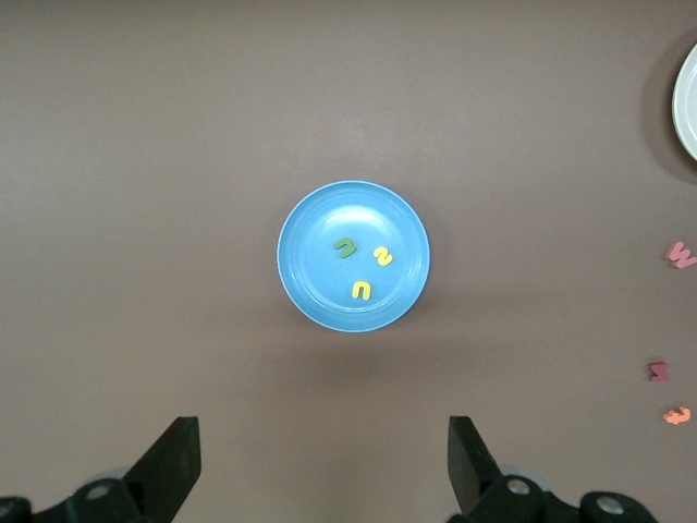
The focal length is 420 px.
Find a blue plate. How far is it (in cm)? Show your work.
Location: (352, 286)
Opposite edges: (299, 202), (407, 310)
Span in the image = sqrt((407 - 299)**2 + (310 - 202)**2) = 153 px
Actual span ~ 19.7 cm
Depth = focal length * actual span / span in the image = 420 * 19.7 / 153 = 54.1 cm
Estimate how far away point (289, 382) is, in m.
0.597
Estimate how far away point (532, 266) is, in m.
0.556
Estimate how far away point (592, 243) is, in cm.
54.8
